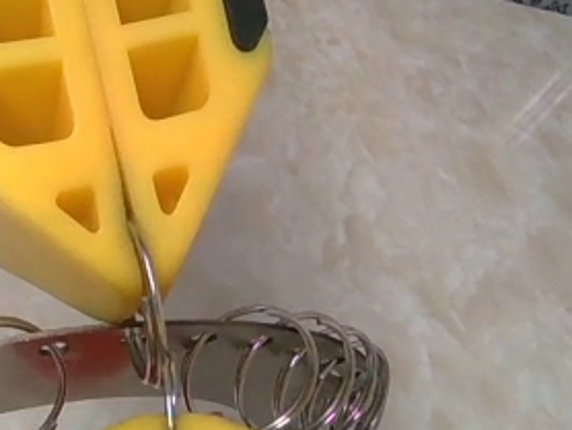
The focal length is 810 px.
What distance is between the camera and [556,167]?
0.66m

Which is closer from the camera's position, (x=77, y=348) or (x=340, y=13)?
(x=77, y=348)

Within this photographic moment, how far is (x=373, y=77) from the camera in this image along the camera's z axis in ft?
2.06

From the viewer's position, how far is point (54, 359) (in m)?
0.11

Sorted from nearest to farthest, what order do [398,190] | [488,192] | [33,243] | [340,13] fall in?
[33,243]
[398,190]
[488,192]
[340,13]

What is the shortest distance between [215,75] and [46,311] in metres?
0.32

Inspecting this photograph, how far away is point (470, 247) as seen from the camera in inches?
22.11

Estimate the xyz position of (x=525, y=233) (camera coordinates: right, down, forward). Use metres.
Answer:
(0.164, 0.012, 0.594)

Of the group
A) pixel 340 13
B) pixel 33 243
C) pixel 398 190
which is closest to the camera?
pixel 33 243

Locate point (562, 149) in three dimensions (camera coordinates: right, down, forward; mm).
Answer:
(217, -54, 675)

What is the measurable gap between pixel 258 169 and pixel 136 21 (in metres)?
0.41

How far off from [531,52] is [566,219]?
0.19 metres

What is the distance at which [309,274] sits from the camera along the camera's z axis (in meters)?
0.49

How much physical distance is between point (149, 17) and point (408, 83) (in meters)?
0.55

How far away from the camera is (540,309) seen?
1.826 feet

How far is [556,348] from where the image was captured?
54.2cm

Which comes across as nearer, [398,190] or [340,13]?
[398,190]

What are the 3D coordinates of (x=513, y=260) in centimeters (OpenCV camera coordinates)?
(15.0, 2.9, 57.3)

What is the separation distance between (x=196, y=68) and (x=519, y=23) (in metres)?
0.71

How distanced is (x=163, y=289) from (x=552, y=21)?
76.3cm

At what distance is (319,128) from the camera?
0.57 meters

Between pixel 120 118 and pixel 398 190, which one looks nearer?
pixel 120 118

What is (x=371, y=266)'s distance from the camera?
0.52 meters
